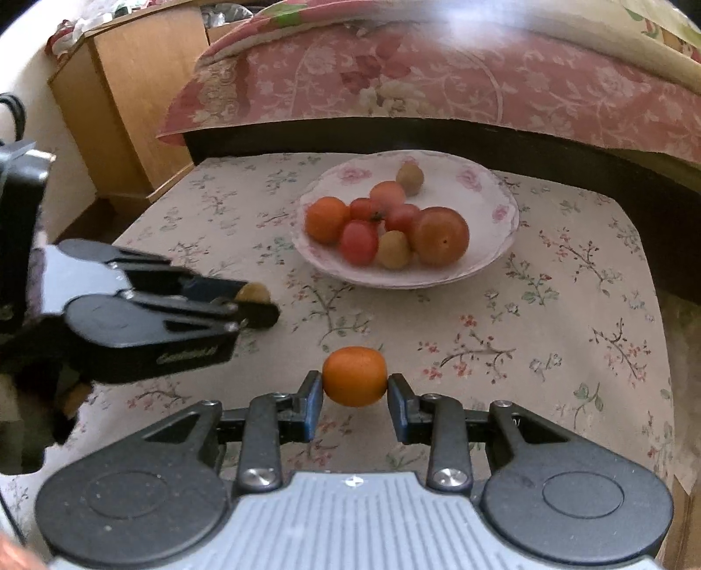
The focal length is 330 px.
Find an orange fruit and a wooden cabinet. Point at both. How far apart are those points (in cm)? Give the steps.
Orange fruit: pixel (355, 376), depth: about 13.4 cm
Wooden cabinet: pixel (132, 101), depth: about 55.8 cm
Offset in the image plane: about 77.5 cm
Depth offset = 55.8 - 13.4 = 42.4 cm
Straight-line distance = sqrt(offset in the image plane^2 + depth offset^2) = sqrt(77.5^2 + 42.4^2) = 88.3 cm
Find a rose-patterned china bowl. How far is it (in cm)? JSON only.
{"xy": [491, 259], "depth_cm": 19.4}
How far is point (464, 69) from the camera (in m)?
0.254
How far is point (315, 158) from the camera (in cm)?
38.1
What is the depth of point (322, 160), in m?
0.374
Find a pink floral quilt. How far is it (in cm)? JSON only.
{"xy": [438, 83], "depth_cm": 27.4}
